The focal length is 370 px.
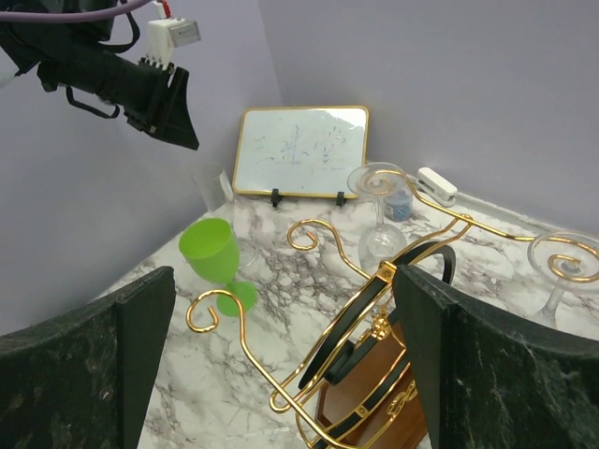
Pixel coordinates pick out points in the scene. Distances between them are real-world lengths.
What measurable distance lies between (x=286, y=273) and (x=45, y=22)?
0.496m

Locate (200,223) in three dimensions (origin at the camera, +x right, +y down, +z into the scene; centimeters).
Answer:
(-15.8, -0.5, 58.0)

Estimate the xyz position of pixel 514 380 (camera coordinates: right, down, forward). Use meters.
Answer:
(0.040, 0.029, 0.068)

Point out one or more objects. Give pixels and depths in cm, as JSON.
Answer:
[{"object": "rack", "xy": [378, 320], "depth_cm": 35.1}]

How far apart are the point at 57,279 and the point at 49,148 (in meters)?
0.252

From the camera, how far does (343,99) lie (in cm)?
83.9

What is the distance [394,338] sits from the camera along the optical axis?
55.4 cm

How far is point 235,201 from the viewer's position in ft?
2.862

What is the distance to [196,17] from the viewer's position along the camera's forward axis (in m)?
0.717

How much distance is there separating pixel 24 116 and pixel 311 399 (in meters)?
0.613

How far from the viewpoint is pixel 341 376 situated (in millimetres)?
329

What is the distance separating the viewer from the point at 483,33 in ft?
1.850

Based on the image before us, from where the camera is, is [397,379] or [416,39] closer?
[397,379]

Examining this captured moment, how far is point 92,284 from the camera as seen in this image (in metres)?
0.755

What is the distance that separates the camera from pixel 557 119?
1.869 ft

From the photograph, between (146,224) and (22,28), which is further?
(146,224)

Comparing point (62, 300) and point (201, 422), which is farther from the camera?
point (62, 300)

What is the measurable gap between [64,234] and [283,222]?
418mm
